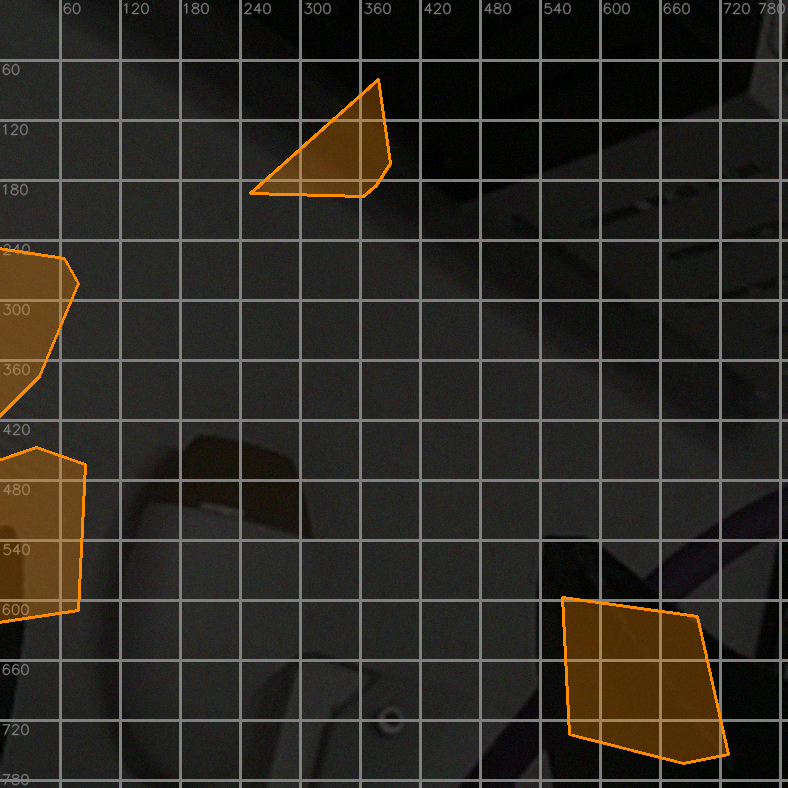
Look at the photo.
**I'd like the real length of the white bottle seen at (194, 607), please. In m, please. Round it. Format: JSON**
{"result_m": 0.10}

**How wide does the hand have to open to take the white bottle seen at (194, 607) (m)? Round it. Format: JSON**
{"result_m": 0.06}

